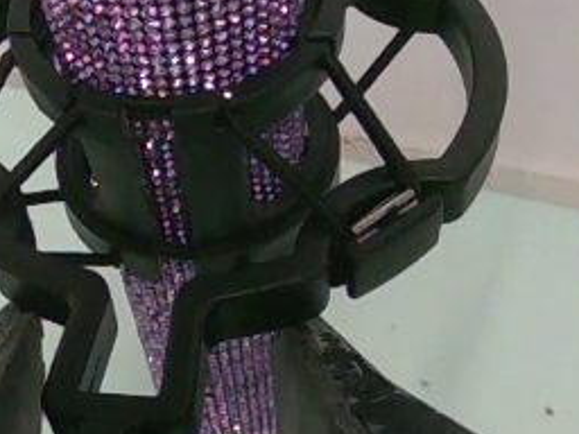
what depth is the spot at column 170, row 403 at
Depth: 4.6 inches.
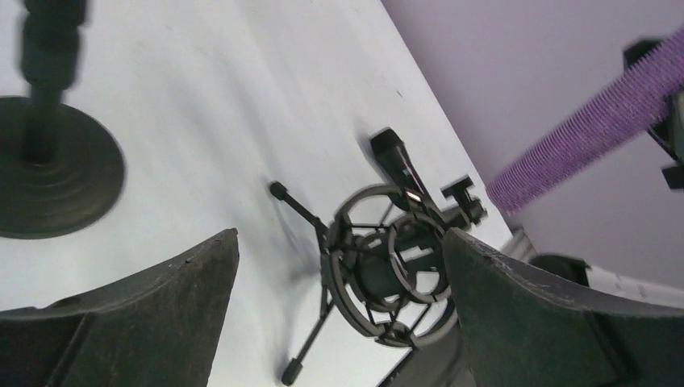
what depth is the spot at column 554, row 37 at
Depth: 27.2 inches.
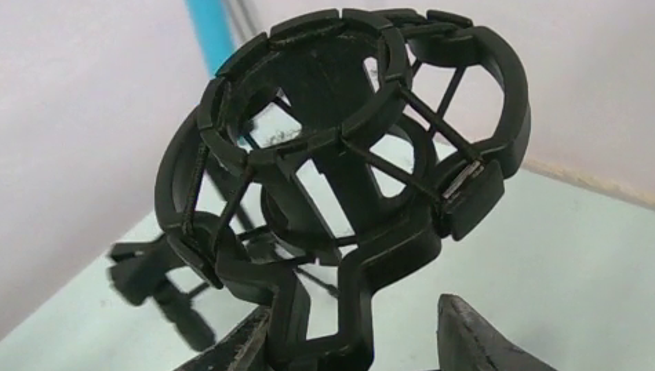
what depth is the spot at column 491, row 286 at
Depth: 23.7 inches.
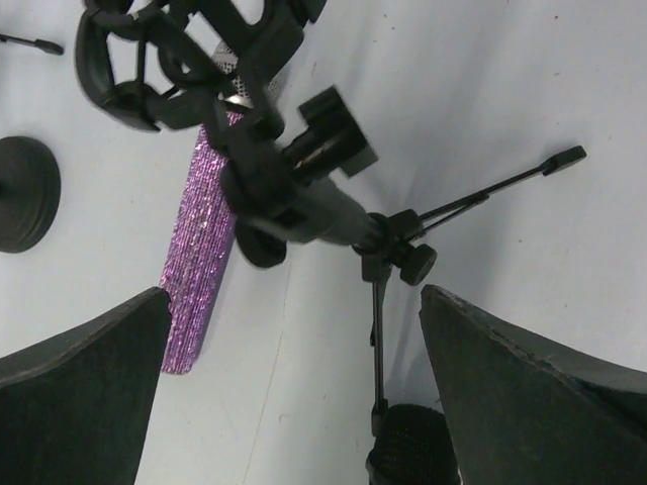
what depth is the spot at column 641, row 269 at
Depth: 9.5 inches.
